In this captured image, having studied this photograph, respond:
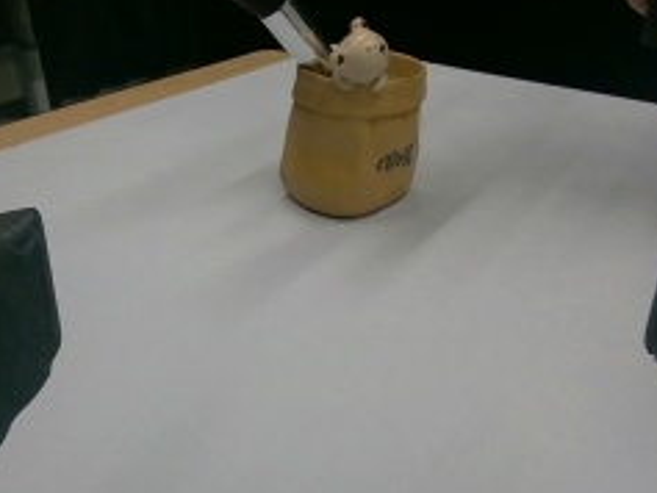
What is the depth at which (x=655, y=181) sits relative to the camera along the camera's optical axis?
1.378 feet

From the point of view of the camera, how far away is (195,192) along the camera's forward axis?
1.231ft

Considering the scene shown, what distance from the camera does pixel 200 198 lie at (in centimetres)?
37.1

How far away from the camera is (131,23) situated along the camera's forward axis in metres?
2.10

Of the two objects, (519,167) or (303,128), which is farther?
(519,167)

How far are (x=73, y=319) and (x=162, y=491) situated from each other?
105 millimetres

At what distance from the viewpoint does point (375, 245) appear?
0.33 metres

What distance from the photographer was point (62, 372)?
23.5 centimetres

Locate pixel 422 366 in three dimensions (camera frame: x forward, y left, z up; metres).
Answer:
(0.246, -0.038, -0.049)

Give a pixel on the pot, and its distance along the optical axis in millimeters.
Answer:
[353,131], 324 millimeters

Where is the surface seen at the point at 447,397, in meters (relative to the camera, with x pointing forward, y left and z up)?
(0.232, -0.046, -0.058)

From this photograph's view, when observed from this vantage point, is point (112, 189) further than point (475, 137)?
No

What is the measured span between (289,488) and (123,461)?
5.7 centimetres

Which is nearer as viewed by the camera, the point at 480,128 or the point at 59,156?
the point at 59,156

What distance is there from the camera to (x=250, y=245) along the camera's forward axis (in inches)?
12.71

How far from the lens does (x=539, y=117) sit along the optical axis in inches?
20.88

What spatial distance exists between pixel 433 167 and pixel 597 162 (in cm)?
12.6

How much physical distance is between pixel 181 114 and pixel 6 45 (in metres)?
1.61
